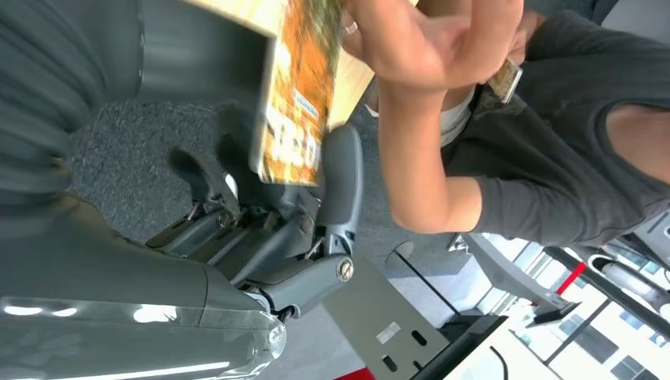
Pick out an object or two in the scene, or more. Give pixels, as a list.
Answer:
- card [296, 95]

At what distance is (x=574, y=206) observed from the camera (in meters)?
0.364

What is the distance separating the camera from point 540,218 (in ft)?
1.197
